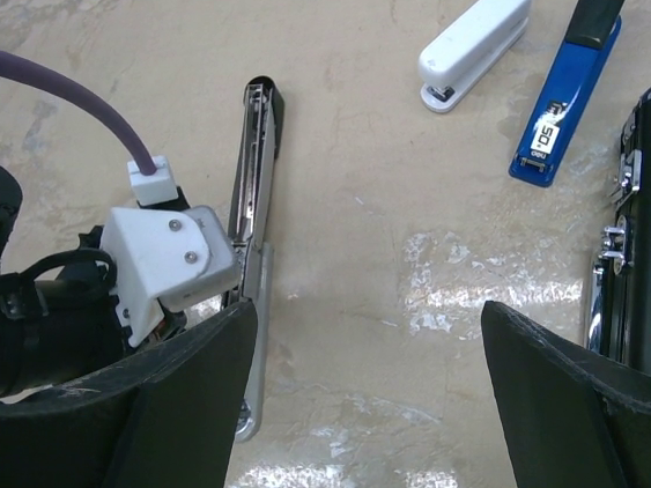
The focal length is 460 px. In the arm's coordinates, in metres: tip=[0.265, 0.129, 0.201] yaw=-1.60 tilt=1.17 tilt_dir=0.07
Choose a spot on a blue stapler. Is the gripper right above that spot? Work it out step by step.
Blue stapler: at (594, 26)
Spot straight below the gripper: (433, 354)
Gap right in the image ≈ 0.121 m
Gap up in the image ≈ 0.202 m
Image right, in the arm's axes = (cos(yaw), sin(yaw)) = (cos(-1.60), sin(-1.60)) = (-0.029, -1.000)
Image up, in the arm's axes = (-sin(yaw), cos(yaw)) = (1.000, -0.029)
Move = gap right · image right + gap up · image up = 0.121 · (-0.029, -1.000) + 0.202 · (1.000, -0.029) = (0.198, -0.127) m
Target = tip + move = (0.265, 0.129) + (0.198, -0.127) = (0.463, 0.002) m
Length of the move = √(0.198² + (-0.127)²) = 0.235 m
Lined up (within 0.02 m)? 0.235 ≥ 0.02, so no
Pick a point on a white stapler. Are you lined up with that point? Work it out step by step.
White stapler: at (471, 45)
Spot straight below the gripper: (433, 354)
Gap right in the image ≈ 0.042 m
Gap up in the image ≈ 0.207 m
Image right, in the arm's axes = (cos(yaw), sin(yaw)) = (cos(-1.60), sin(-1.60)) = (-0.029, -1.000)
Image up, in the arm's axes = (-sin(yaw), cos(yaw)) = (1.000, -0.029)
Move = gap right · image right + gap up · image up = 0.042 · (-0.029, -1.000) + 0.207 · (1.000, -0.029) = (0.206, -0.048) m
Target = tip + move = (0.265, 0.129) + (0.206, -0.048) = (0.471, 0.081) m
Length of the move = √(0.206² + (-0.048)²) = 0.212 m
Lined up (within 0.02 m)? 0.212 ≥ 0.02, so no
